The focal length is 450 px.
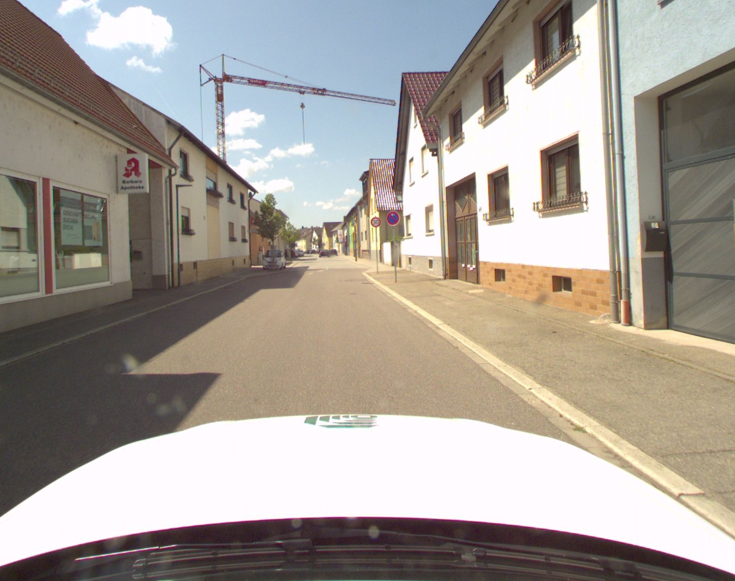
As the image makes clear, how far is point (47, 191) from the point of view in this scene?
32.9 ft

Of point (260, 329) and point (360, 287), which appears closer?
point (260, 329)

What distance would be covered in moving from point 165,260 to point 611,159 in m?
16.3

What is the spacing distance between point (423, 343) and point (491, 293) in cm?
629

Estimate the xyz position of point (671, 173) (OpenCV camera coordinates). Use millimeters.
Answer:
(4463, -1728, 6852)

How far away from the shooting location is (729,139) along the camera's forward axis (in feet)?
23.9

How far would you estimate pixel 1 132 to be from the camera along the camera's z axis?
841cm

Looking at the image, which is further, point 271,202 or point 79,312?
point 271,202

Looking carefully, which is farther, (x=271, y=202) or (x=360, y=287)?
(x=271, y=202)

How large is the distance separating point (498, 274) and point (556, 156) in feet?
13.6

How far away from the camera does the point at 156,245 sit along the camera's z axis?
17.9 m

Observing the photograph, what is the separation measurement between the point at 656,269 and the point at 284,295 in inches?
411

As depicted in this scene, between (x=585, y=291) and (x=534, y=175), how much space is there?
3.05 m

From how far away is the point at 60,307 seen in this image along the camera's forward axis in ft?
34.7

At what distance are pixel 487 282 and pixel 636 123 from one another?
7243 millimetres

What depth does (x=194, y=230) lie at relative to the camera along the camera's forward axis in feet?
72.4

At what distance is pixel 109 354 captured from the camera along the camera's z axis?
681cm

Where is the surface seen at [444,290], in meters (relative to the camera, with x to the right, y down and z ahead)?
(2.45, -0.06, 14.91)

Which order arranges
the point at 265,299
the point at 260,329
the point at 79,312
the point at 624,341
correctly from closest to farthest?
the point at 624,341 < the point at 260,329 < the point at 79,312 < the point at 265,299

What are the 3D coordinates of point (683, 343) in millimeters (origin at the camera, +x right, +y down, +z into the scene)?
(4141, 664, 6360)

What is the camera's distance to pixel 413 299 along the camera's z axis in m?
13.0

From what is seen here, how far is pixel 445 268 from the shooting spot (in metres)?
18.2

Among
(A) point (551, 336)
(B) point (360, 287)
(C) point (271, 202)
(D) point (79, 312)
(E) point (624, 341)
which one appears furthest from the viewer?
(C) point (271, 202)
